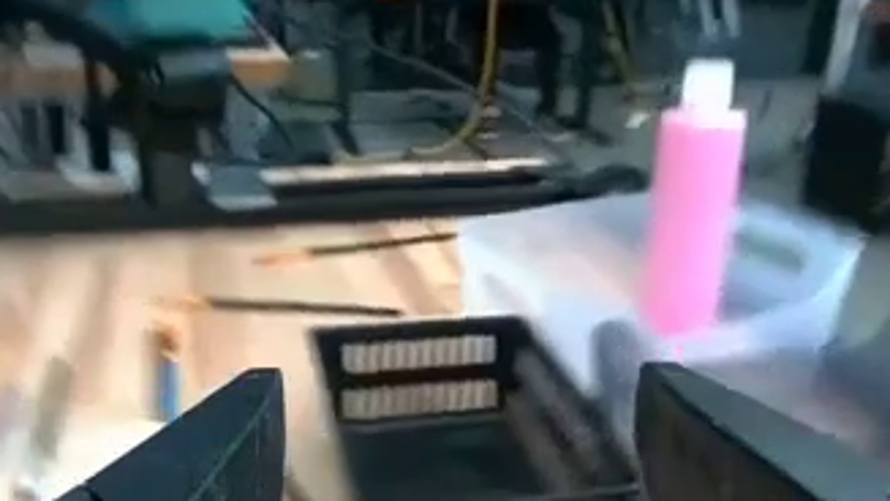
I need to point straight at the black basket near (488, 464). How much left/right, how much up/down (centimeters)? Roughly is fine. Just the number. Positive means right and up.
[3, -18]

What depth would a depth sensor at the camera report for the black basket (centimeters)? Roughly is fine. Just the number.
43

